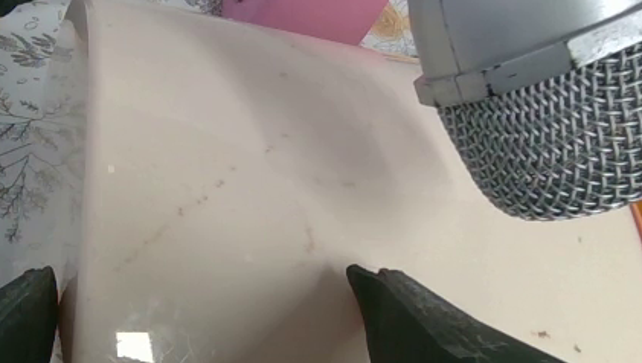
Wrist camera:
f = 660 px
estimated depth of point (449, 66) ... 12 cm
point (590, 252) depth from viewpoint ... 19 cm
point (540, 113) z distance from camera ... 12 cm
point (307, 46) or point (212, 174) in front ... point (212, 174)
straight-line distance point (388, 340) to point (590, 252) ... 9 cm
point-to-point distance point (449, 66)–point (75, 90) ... 9 cm
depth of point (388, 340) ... 13 cm
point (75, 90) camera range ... 15 cm
